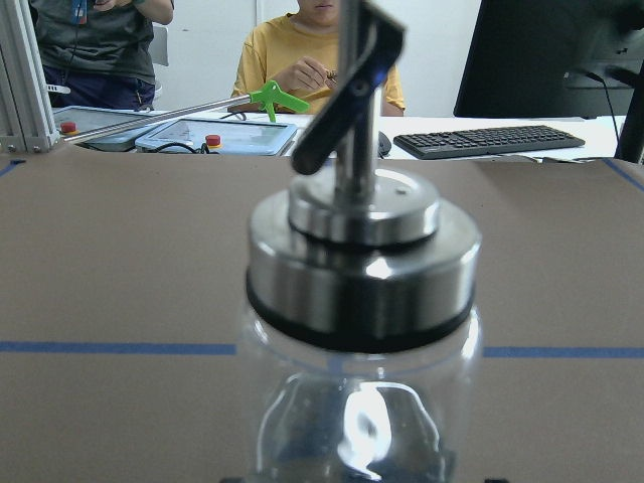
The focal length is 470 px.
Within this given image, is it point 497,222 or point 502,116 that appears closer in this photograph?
point 497,222

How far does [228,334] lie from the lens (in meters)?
0.319

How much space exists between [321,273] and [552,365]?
0.176m

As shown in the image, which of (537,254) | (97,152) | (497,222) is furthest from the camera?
(97,152)

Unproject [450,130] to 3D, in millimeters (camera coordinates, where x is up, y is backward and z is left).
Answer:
(281, -1192, -325)

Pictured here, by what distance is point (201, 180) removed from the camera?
0.566 metres

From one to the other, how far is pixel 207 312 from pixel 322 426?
143 mm

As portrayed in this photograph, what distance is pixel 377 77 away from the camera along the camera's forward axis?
0.600 ft

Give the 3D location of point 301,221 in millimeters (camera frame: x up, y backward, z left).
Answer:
(11, -280, 13)

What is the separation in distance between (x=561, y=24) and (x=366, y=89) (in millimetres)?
671

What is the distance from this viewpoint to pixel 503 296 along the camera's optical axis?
0.371 meters

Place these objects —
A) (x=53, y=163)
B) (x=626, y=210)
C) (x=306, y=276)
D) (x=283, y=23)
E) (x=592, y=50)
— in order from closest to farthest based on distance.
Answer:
(x=306, y=276) → (x=626, y=210) → (x=53, y=163) → (x=592, y=50) → (x=283, y=23)

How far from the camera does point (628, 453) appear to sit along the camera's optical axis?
24.6 centimetres

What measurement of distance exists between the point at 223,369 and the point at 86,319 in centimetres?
11.5

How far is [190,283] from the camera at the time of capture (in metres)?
0.371

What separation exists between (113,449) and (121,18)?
159.8 cm

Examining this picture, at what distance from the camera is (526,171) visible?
63.8 cm

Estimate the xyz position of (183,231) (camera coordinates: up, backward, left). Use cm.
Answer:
(0.8, -44.7, 13.4)

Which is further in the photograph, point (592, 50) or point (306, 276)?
point (592, 50)

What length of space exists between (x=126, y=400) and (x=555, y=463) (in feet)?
0.770

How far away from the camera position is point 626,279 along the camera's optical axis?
0.400 m

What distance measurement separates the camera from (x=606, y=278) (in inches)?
15.75

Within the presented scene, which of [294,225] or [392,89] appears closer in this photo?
[294,225]
